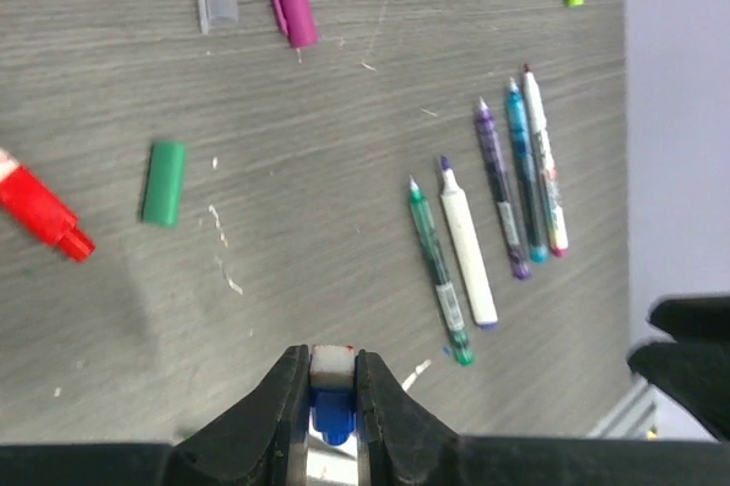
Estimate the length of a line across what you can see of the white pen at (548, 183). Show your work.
Physical size: about 13.0 cm
Edge pixels: (528, 66), (561, 256)
Apparent size = sqrt((561 - 528)^2 + (256 - 66)^2) = 193 px
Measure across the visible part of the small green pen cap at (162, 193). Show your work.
Physical size: about 3.0 cm
Edge pixels: (158, 225), (170, 143)
Apparent size = sqrt((170 - 158)^2 + (225 - 143)^2) = 83 px
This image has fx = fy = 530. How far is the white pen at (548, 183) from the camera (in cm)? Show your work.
Depth = focal length * physical size / apparent size = 530 * 13.0 / 193 = 35.7 cm
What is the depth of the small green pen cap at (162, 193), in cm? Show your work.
Depth = focal length * physical size / apparent size = 530 * 3.0 / 83 = 19.2 cm
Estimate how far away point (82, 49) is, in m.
0.176
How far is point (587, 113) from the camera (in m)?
0.390
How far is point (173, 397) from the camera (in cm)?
21.4
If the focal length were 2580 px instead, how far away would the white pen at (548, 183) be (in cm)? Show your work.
Depth = focal length * physical size / apparent size = 2580 * 13.0 / 193 = 173.8 cm
